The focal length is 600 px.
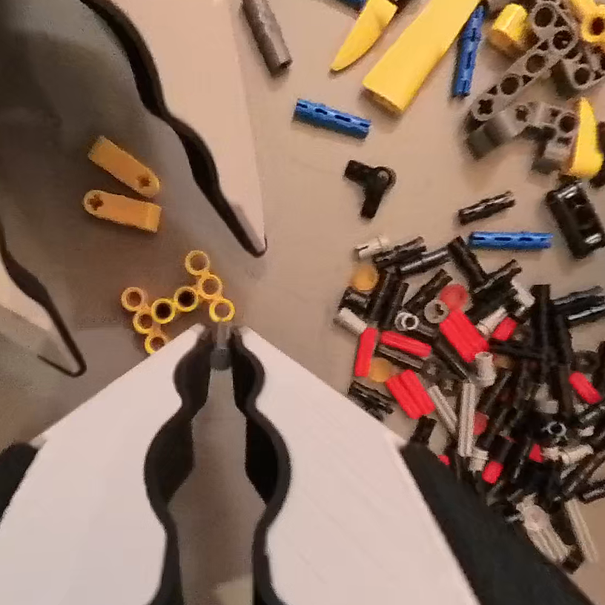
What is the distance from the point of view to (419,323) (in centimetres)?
19.6

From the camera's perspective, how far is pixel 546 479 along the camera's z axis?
0.641ft

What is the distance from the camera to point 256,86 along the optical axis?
0.20 m

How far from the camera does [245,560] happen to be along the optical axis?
196 mm

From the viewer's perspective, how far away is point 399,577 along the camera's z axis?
0.235 feet

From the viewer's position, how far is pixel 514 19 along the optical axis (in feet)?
0.64
